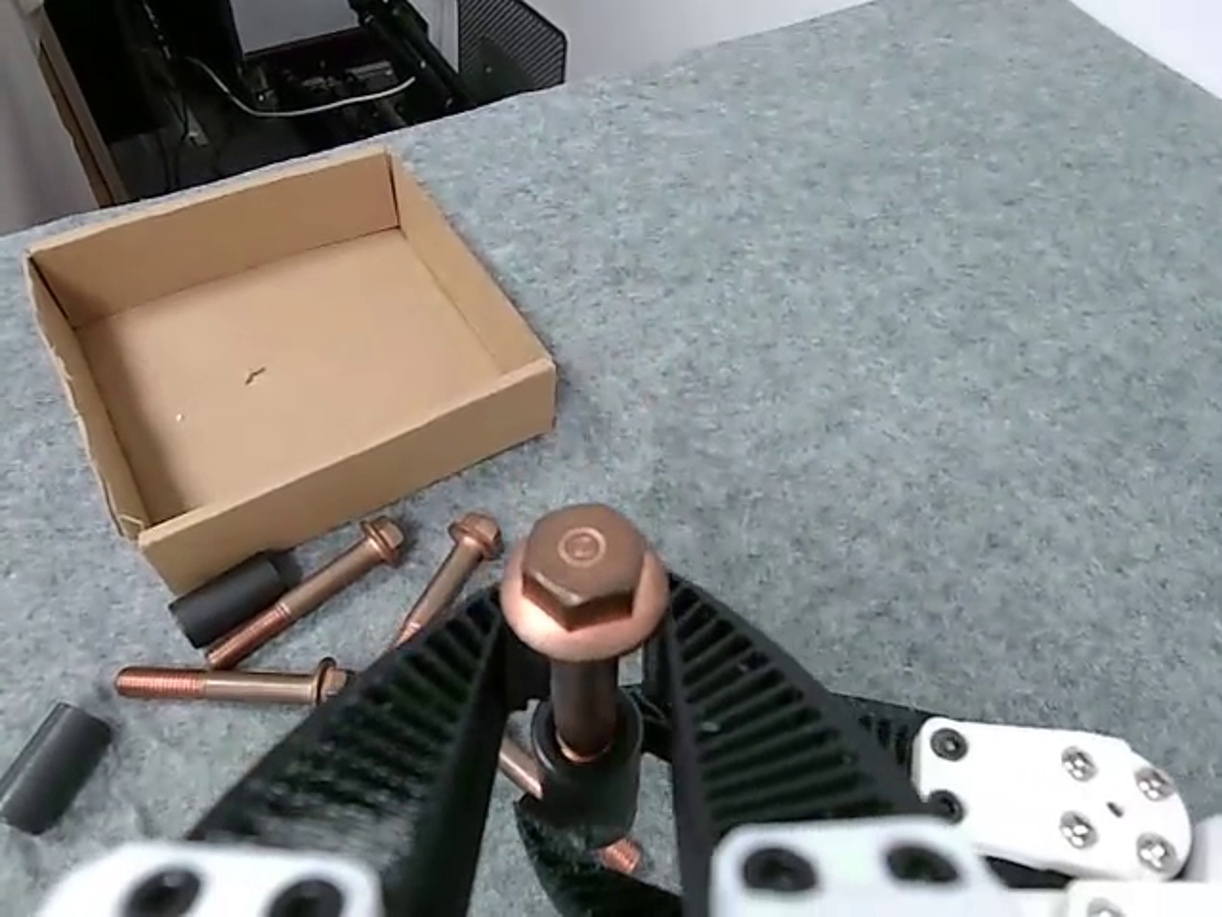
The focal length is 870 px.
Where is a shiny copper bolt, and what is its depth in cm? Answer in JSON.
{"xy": [384, 539], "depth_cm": 32.5}
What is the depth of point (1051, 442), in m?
0.363
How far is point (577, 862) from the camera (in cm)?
15.4
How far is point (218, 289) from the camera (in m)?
0.448
